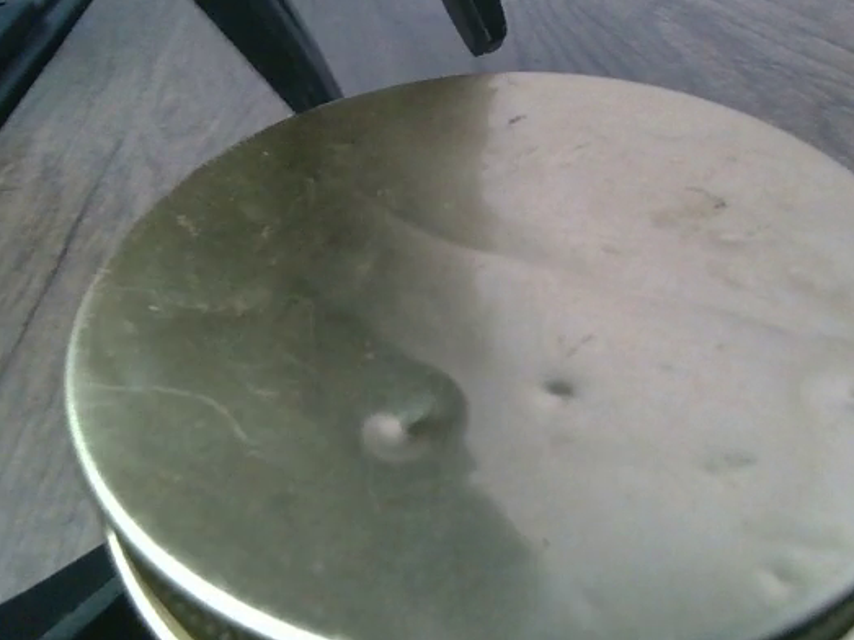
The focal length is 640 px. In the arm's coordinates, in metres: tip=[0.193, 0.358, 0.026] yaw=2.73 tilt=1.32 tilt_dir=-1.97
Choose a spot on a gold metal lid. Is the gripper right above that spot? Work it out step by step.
Gold metal lid: at (528, 368)
Going straight down, the gripper lands at: (515, 504)
Offset right in the picture: about 0.002 m
Offset up in the picture: about -0.017 m (measured in the arm's xy plane; from this camera angle, the point appears above the landing spot)
Picture right, in the arm's axes = (cos(yaw), sin(yaw)) = (cos(2.73), sin(2.73)) = (-0.916, 0.400)
Picture up, in the arm's axes = (-sin(yaw), cos(yaw)) = (-0.400, -0.916)
Move = offset right * picture right + offset up * picture up = 0.002 * (-0.916, 0.400) + (-0.017) * (-0.400, -0.916) = (0.005, 0.016) m
Target = tip + move = (0.193, 0.358) + (0.005, 0.016) = (0.198, 0.374) m
Distance to move = sqrt(0.005^2 + 0.016^2) = 0.017 m
Lined up (within 0.02 m)? 0.017 < 0.02, so yes
